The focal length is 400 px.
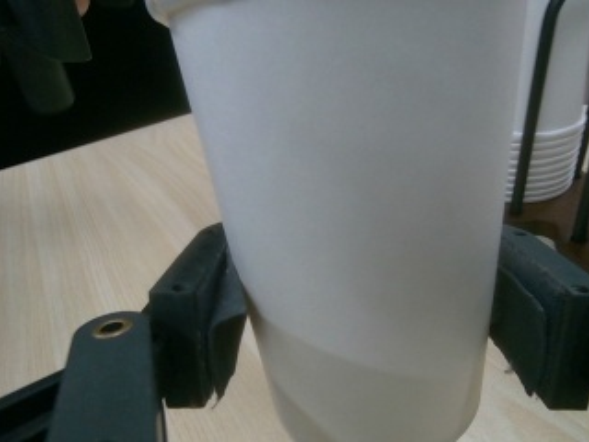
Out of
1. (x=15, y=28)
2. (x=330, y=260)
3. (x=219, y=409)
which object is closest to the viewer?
(x=330, y=260)

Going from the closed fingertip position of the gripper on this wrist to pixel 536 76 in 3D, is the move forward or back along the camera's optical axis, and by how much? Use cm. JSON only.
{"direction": "forward", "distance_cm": 7.6}

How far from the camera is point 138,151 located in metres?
0.458

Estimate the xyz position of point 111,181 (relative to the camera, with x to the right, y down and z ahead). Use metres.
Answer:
(-0.175, -0.038, 0.398)

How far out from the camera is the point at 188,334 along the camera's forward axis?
0.059 m

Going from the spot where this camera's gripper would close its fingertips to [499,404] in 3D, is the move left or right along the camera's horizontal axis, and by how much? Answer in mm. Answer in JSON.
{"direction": "right", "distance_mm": 61}

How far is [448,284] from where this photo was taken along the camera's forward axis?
0.056 meters

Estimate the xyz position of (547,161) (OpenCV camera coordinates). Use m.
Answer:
(0.144, -0.034, 0.217)

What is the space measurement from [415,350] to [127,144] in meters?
0.487

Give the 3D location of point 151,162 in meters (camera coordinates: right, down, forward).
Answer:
(-0.146, -0.060, 0.422)

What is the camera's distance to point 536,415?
0.140m

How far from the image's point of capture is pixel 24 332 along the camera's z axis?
231mm

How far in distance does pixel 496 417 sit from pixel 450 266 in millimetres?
122

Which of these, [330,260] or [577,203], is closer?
[330,260]

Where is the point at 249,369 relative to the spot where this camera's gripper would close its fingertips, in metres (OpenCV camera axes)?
(-0.037, 0.060, 0.071)

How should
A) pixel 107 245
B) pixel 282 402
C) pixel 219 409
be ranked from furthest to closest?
pixel 107 245 → pixel 219 409 → pixel 282 402

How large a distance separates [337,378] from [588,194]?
18.4 cm

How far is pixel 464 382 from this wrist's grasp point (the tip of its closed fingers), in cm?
4.9

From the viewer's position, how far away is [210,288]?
65mm

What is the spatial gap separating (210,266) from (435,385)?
0.043 m

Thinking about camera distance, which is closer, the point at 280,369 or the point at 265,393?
the point at 280,369

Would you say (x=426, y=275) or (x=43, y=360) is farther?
(x=43, y=360)

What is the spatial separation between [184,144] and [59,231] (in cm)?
17.0

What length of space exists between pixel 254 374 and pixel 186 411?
31 mm

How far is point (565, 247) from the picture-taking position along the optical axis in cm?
19.9

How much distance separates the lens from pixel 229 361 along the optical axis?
0.224ft

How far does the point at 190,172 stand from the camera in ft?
1.273
